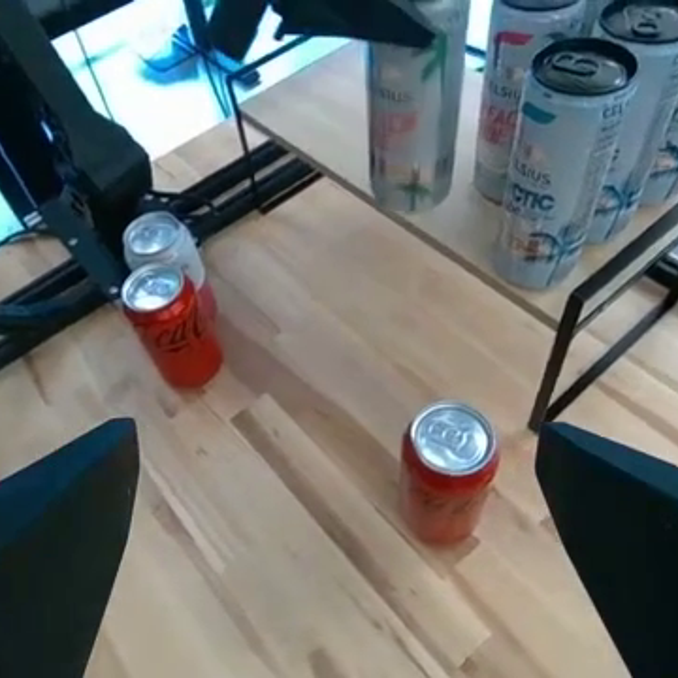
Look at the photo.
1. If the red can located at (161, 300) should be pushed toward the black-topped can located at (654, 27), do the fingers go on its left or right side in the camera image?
Left.
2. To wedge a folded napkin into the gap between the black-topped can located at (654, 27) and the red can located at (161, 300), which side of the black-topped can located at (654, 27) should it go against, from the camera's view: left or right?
Left.
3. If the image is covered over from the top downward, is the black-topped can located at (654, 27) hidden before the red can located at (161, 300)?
Yes.
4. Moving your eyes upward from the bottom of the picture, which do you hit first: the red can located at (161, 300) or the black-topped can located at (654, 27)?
The red can.
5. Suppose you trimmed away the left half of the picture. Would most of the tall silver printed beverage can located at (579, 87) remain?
Yes.
